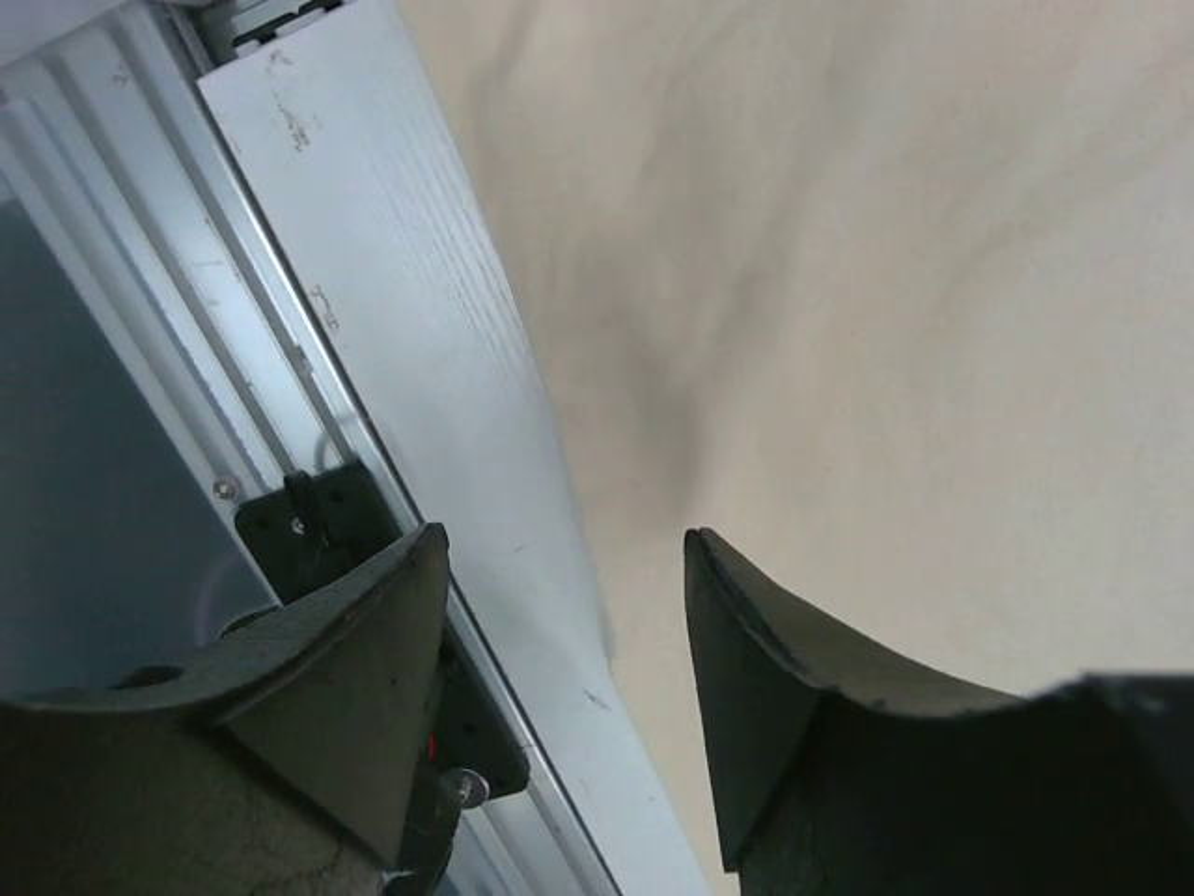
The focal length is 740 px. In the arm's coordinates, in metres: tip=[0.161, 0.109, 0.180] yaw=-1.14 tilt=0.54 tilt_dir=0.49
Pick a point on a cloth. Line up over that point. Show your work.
Cloth: at (847, 260)
Going straight down, the gripper lands at: (601, 363)
Offset right in the picture ≈ 0.095 m
Offset up in the picture ≈ 0.042 m
Picture right, in the arm's axes = (cos(yaw), sin(yaw)) = (cos(-1.14), sin(-1.14)) = (0.418, -0.909)
Picture up, in the arm's axes = (-sin(yaw), cos(yaw)) = (0.909, 0.418)
Move = offset right × picture right + offset up × picture up = 0.095 × (0.418, -0.909) + 0.042 × (0.909, 0.418) = (0.078, -0.069) m
Target = tip + move = (0.161, 0.109) + (0.078, -0.069) = (0.239, 0.040) m
Length of the move = √(0.078² + (-0.069)²) = 0.104 m
Lined up already (within 0.02 m)? 0.104 ≥ 0.02, so no
